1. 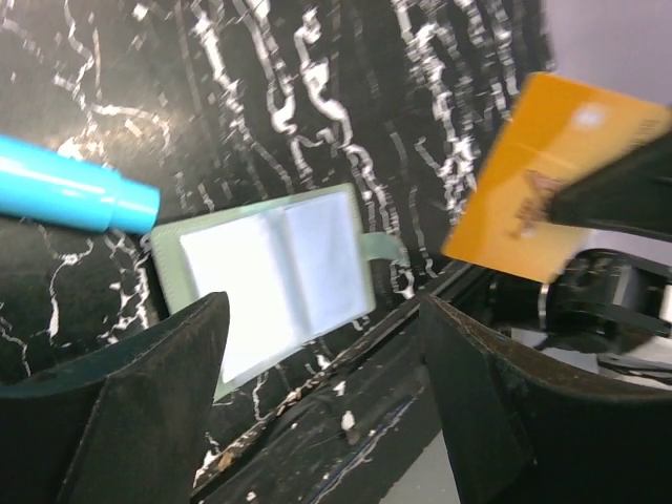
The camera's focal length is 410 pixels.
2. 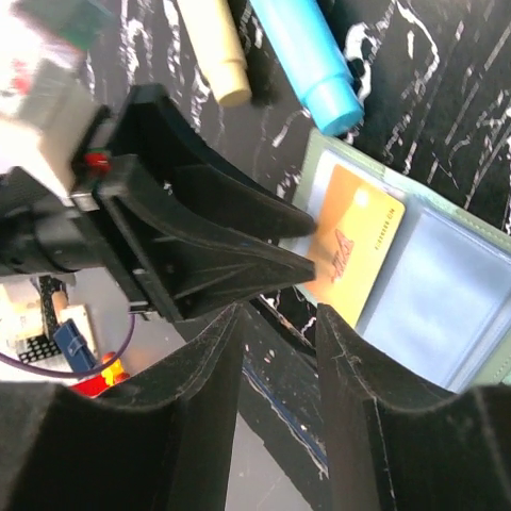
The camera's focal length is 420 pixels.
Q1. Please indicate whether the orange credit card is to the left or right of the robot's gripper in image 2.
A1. right

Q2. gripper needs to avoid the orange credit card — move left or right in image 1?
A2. left

